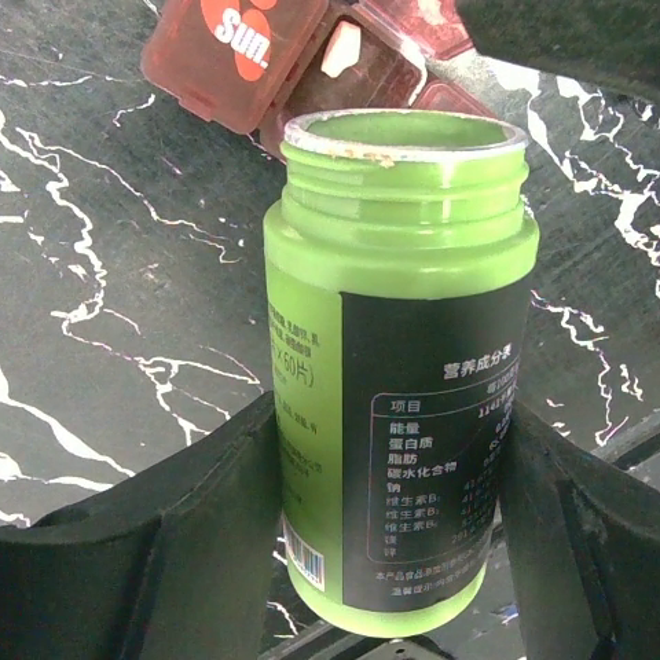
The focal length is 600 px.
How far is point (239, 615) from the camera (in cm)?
10.3
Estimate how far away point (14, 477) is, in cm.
21.8
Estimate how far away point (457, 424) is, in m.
0.104
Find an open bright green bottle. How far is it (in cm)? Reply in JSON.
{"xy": [404, 275], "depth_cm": 8.8}
